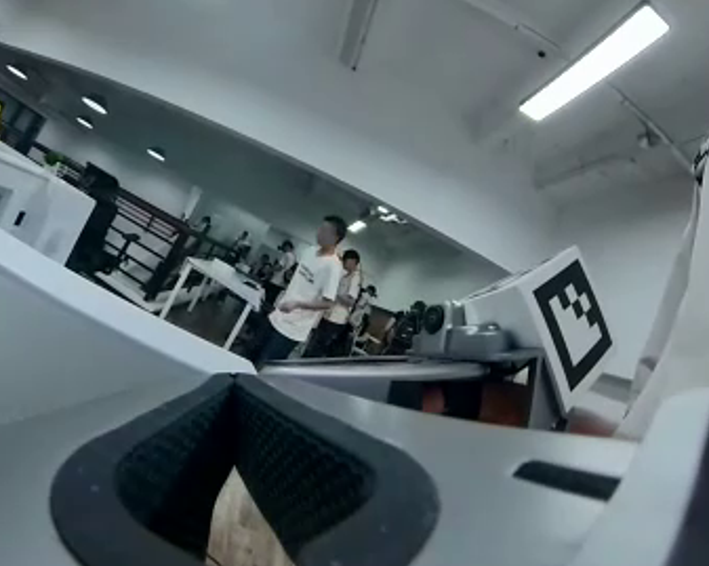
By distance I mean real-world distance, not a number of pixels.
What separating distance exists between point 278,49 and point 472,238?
289.0cm

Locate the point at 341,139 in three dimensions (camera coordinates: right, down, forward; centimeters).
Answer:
(-6.6, -144.6, 311.1)

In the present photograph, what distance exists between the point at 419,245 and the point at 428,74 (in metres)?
2.776

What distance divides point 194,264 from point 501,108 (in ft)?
11.040

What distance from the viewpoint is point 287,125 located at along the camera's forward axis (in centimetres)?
296.7

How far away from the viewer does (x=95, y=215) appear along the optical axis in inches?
60.02

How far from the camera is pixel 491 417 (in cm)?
17.6

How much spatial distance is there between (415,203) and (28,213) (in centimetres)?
336.1

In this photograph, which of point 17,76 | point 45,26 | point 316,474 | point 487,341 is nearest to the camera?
point 316,474

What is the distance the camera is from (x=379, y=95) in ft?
10.184

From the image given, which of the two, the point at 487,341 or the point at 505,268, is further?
the point at 505,268

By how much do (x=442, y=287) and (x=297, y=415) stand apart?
18.066 feet

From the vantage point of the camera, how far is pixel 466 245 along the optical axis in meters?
3.532

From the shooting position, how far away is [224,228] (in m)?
4.267

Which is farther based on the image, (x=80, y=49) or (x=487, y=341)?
(x=80, y=49)

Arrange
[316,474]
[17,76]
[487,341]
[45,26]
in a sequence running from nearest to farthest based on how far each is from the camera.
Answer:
[316,474] < [487,341] < [45,26] < [17,76]

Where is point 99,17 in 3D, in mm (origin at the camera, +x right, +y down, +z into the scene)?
(-2872, -3278, 2167)

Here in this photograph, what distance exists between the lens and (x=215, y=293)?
179.79 inches

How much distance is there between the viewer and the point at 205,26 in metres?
2.527

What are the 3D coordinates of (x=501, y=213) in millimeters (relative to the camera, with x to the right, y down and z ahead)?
(1641, -699, 3580)

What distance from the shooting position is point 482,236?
11.707ft

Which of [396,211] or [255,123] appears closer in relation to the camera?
[255,123]

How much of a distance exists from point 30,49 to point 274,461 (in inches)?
213.91
